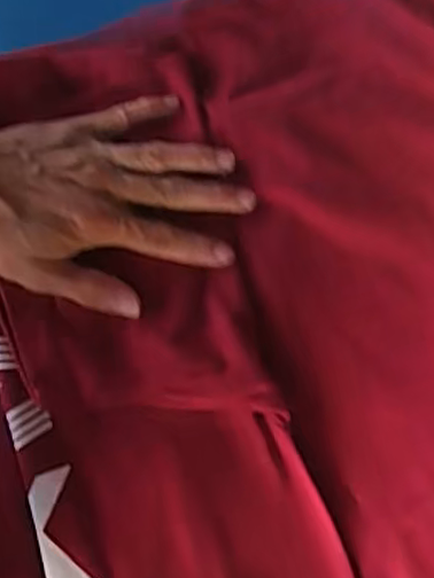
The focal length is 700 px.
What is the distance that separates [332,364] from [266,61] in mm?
191

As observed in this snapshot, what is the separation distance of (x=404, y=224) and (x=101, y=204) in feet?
0.60

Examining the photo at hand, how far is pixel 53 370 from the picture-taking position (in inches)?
15.54

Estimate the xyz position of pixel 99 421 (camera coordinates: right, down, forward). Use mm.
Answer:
(-64, 71, 395)

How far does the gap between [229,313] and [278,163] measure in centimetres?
9.8

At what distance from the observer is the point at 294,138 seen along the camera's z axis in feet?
1.40

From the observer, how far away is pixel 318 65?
1.395 feet

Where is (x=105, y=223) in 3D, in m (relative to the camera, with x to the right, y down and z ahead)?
(-0.064, -0.039, 0.400)

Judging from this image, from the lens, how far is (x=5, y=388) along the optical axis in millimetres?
400

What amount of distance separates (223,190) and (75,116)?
0.331 ft

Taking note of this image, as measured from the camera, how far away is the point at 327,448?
1.292ft

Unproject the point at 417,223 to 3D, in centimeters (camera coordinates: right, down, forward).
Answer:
(12.2, -4.1, 41.8)

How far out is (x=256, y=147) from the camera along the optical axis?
16.52 inches

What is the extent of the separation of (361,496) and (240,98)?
241 mm

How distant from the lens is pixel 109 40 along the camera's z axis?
424 millimetres

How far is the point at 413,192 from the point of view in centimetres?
41.9

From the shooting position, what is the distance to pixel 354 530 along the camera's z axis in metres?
0.38

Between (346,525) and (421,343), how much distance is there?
0.360 feet
